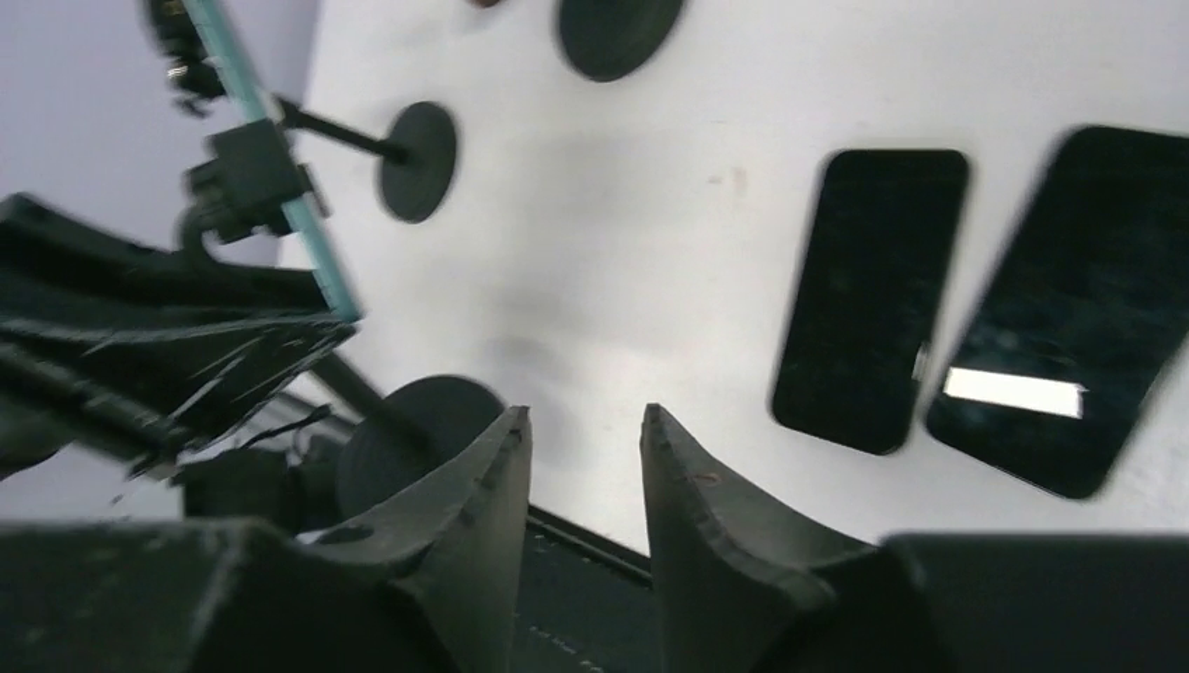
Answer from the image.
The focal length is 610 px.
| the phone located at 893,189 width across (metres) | 0.067 |
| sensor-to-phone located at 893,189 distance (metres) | 0.293 |
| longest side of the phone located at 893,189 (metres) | 0.146 |
